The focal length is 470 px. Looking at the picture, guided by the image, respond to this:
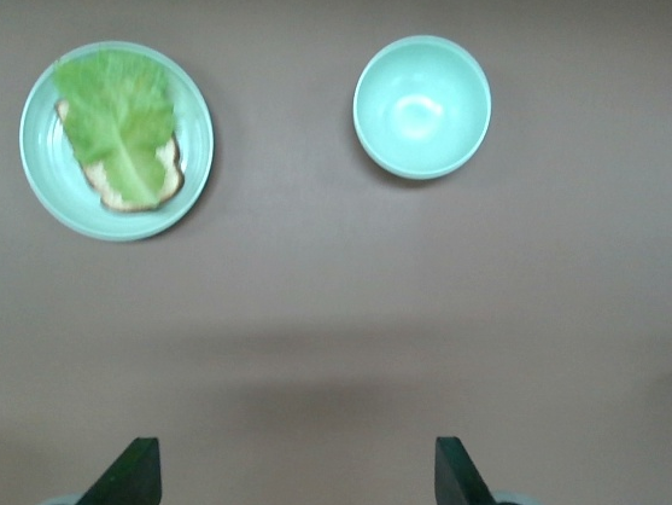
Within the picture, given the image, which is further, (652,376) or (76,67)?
(652,376)

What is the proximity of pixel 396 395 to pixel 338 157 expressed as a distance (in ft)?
0.90

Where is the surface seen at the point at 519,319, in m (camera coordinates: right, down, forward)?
(0.208, 0.076, 0.530)

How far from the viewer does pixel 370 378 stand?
0.53 metres

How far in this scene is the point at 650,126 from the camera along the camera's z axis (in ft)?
1.73

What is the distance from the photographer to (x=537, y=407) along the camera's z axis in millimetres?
534

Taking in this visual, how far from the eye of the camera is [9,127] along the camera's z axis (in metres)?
0.51

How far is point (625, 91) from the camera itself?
0.53 metres

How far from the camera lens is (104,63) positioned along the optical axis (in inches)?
18.73

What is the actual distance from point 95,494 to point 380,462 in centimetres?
46.7

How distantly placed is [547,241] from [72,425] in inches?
22.70

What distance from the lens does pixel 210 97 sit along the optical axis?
1.678 ft

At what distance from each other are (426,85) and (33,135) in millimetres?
417

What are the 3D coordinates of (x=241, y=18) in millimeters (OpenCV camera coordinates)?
(-102, -252, 511)

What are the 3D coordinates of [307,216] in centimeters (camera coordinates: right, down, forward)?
(-3.2, -3.9, 51.9)

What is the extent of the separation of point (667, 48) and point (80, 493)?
0.83 m

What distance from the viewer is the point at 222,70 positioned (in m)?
0.51

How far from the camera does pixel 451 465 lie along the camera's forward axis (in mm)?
127

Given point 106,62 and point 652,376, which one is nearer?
point 106,62

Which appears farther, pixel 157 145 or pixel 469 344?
pixel 469 344

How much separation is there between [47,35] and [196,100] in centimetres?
18.1
